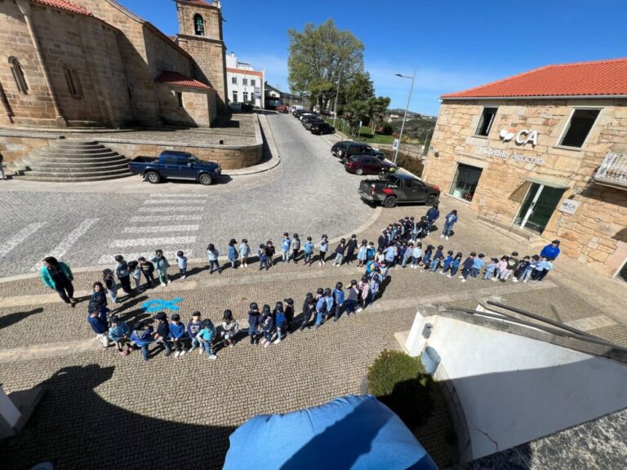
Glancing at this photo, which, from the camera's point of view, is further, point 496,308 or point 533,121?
point 533,121

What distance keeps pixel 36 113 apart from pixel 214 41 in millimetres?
22496

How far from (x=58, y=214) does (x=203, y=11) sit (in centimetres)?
3085

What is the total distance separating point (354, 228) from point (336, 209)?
2.23 m

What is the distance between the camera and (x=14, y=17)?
1528 cm

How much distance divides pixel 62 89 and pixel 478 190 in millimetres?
28045

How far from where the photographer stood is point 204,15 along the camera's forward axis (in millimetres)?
30469

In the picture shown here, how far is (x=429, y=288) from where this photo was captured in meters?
9.38

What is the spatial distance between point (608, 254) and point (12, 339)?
2014cm

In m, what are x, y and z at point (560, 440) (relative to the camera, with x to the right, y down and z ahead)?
(1.25, 1.04, 1.34)

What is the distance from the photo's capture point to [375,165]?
838 inches

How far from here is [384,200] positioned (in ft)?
50.9

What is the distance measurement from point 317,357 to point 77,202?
1346 centimetres

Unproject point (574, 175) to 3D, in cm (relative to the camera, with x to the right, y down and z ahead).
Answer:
(1202, -273, 1223)

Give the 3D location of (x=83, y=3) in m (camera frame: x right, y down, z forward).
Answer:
(-16.63, -16.75, 19.20)

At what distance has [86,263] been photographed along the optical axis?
8.69 m

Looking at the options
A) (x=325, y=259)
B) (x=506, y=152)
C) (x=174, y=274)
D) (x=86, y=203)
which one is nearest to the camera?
(x=174, y=274)

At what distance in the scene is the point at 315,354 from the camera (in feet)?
21.2

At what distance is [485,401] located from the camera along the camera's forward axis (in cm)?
502

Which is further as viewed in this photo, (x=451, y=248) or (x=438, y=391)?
(x=451, y=248)

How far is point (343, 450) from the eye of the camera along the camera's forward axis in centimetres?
225

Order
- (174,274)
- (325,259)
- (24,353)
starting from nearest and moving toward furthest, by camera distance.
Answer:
(24,353) → (174,274) → (325,259)
